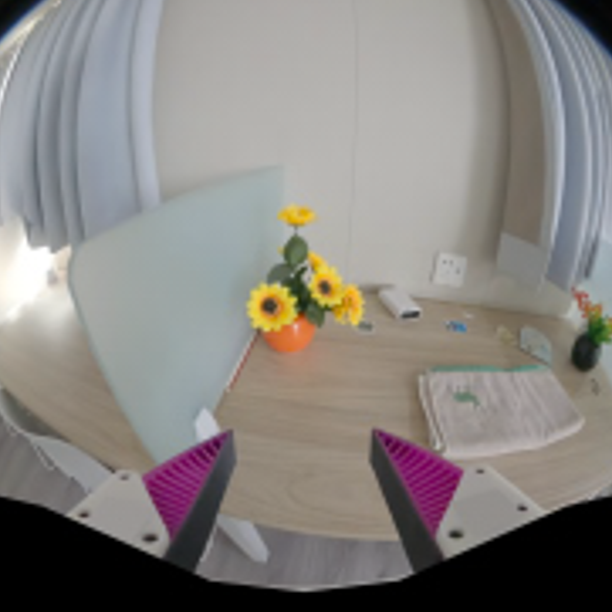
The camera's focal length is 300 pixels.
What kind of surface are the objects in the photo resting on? They are resting on a light wood-look desk.
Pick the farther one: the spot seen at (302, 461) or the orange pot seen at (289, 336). The orange pot is farther.
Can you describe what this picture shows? A gripper with two magenta-ribbed fingers faces a wood-look desk holding sunflowers in an orange pot, a folded cloth and a few small items, with a pale divider panel on the left and curtains on both sides.
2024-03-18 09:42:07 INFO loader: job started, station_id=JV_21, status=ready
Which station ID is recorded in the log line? The recorded station ID is JV_21.
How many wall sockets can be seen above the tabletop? One
